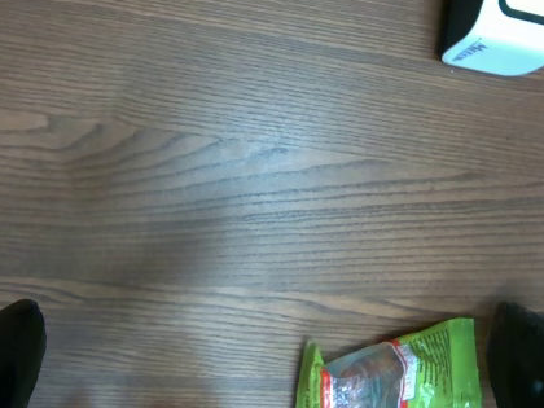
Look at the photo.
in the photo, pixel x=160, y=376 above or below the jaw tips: below
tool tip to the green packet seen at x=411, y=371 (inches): 12.3
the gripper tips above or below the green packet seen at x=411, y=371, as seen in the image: above
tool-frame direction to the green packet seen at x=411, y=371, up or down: down
